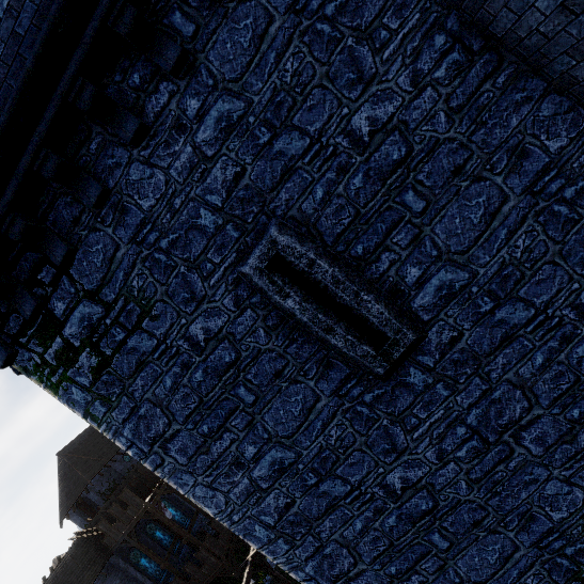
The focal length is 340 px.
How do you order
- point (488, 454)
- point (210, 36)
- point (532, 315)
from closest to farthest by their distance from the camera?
point (210, 36)
point (532, 315)
point (488, 454)

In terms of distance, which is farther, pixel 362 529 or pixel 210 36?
pixel 362 529

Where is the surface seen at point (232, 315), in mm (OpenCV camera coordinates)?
(-858, 335, 4800)

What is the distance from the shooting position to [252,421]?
16.6 ft

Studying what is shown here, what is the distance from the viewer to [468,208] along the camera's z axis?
4.33 metres

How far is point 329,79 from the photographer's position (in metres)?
4.20

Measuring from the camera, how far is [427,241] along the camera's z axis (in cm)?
444

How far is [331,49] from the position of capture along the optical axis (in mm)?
4139

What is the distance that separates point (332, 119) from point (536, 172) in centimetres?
250

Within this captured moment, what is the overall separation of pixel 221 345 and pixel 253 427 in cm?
135

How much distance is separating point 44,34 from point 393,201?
14.9 feet

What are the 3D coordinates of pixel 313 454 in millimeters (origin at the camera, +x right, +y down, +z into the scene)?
(305, 2411, 5073)

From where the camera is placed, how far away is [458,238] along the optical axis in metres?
4.40

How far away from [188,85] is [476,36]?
344cm

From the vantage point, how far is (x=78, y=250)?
15.8 feet

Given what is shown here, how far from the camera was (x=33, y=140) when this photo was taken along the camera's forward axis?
417cm

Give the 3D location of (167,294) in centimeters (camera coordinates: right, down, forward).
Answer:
(-180, 3, 482)

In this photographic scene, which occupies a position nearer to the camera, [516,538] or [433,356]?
[433,356]

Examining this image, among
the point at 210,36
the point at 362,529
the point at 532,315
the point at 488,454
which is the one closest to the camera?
the point at 210,36

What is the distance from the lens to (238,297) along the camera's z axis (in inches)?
187

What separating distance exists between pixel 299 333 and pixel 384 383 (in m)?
1.37

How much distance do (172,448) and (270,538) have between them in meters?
2.12
